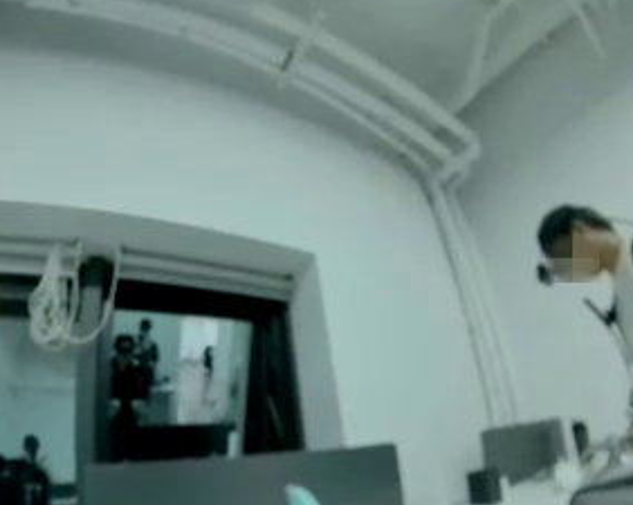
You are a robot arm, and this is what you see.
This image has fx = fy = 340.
The estimated depth of the point at (203, 268) from the camera is 1.3 m.
The depth of the point at (342, 416) is 1.0 m.
The range from the camera to the point at (324, 250) is 1.4 m.
